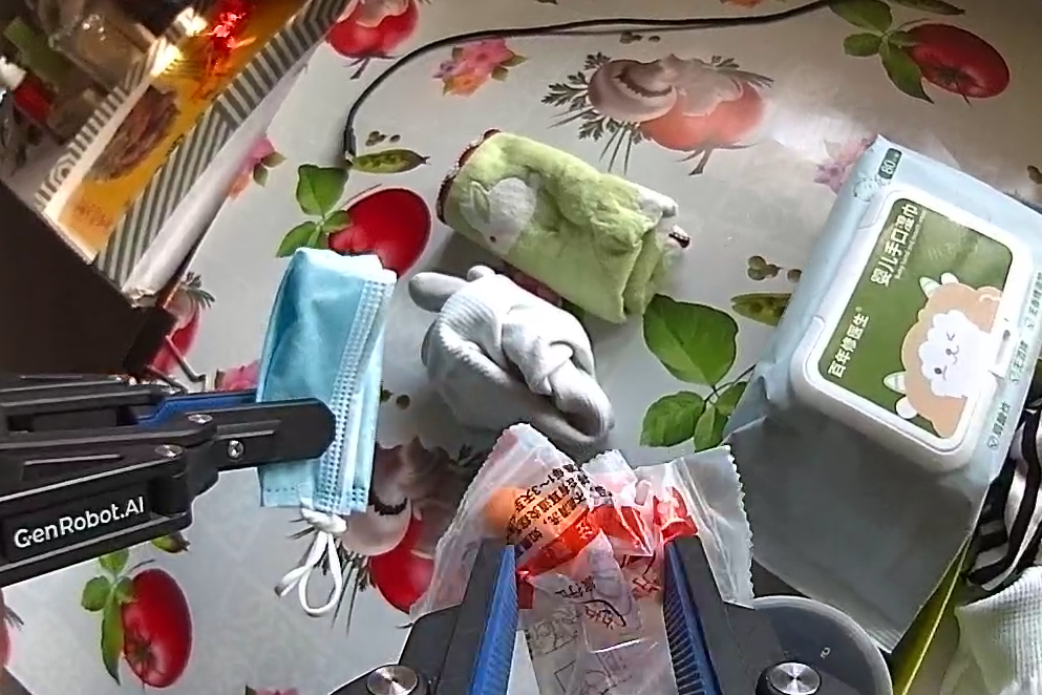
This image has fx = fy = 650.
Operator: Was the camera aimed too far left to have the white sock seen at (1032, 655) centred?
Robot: Yes.
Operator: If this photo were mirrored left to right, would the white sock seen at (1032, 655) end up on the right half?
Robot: No.
